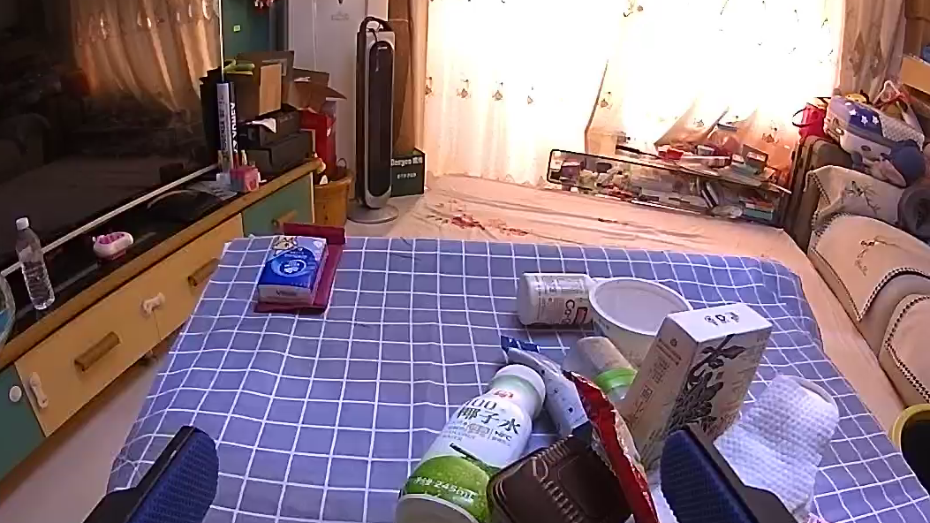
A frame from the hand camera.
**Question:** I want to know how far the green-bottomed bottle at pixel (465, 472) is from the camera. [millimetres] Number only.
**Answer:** 272

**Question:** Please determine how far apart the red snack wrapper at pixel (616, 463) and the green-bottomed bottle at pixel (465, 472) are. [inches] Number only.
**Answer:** 3.1

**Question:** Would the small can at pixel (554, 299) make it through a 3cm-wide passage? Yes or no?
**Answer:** no

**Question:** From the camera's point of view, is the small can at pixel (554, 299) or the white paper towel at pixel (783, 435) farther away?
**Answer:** small can

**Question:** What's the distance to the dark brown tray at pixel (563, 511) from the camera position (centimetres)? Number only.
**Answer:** 24.1

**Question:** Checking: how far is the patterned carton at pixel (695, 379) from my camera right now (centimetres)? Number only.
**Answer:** 28.5

